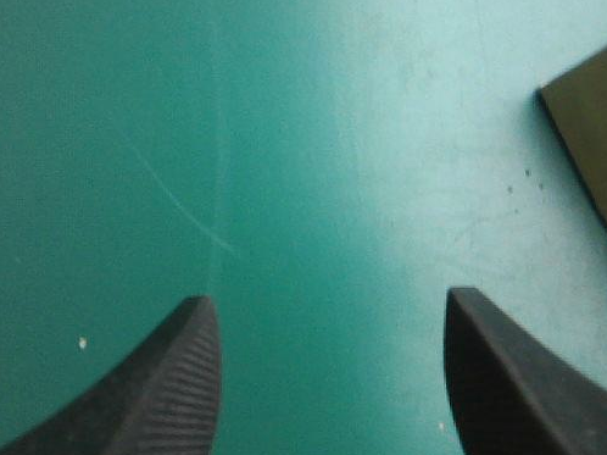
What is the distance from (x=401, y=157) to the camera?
1.097 ft

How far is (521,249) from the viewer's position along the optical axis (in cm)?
32.9

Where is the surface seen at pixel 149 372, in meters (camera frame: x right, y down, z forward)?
(-0.022, 0.021, 0.090)

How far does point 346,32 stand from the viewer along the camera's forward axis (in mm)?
337

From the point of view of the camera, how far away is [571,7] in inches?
12.91

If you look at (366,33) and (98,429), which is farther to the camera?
(366,33)

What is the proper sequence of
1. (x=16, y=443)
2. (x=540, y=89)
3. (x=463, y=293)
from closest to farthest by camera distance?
(x=16, y=443) < (x=463, y=293) < (x=540, y=89)

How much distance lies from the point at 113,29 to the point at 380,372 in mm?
246

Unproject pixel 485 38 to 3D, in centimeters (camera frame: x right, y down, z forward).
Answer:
(10.3, -10.7, 33.1)

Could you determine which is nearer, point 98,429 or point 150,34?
point 98,429

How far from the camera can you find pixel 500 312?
0.342 feet

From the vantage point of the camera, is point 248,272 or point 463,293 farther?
point 248,272

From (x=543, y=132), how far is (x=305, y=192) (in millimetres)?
136

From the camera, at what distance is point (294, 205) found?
0.338m

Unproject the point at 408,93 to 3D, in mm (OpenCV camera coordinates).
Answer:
(60, -76, 334)

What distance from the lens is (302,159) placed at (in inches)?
13.32

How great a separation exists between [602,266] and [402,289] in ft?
0.355

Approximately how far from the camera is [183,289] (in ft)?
1.127

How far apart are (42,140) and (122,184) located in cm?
5.3

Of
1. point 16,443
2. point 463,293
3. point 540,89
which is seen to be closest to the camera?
point 16,443

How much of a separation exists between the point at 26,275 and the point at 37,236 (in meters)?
0.023

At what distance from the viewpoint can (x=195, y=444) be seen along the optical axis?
0.347 feet
